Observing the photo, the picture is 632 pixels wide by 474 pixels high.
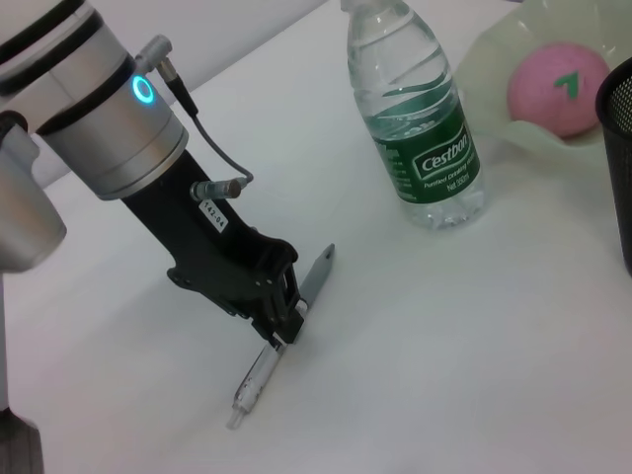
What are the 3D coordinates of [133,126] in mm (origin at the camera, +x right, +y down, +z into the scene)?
(-86, -51, 273)

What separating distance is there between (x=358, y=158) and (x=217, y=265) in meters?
0.236

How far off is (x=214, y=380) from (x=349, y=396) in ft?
0.339

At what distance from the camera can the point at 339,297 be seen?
40.6 centimetres

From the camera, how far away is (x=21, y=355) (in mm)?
521

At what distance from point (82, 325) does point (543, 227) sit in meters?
0.381

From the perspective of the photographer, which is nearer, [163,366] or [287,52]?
[163,366]

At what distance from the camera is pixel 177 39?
0.806 m

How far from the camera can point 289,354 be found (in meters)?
0.387

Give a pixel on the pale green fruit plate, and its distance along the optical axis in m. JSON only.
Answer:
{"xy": [512, 66], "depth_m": 0.453}

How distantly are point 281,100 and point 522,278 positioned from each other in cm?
41.2

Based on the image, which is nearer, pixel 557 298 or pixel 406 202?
pixel 557 298

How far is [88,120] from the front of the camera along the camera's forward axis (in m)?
0.262

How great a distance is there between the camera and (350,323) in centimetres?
38.5

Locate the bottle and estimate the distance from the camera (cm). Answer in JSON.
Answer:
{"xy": [415, 119], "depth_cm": 35.1}

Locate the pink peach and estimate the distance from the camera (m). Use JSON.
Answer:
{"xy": [558, 88], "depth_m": 0.391}

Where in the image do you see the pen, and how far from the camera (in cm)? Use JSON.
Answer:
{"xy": [259, 381], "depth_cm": 37.0}

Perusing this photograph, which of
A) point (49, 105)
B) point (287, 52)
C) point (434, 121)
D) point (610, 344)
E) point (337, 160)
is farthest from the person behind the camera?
point (287, 52)

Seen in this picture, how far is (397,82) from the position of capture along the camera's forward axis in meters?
0.342

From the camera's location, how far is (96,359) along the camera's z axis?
18.61 inches

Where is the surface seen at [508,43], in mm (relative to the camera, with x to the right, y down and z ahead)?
(142, -149, 461)
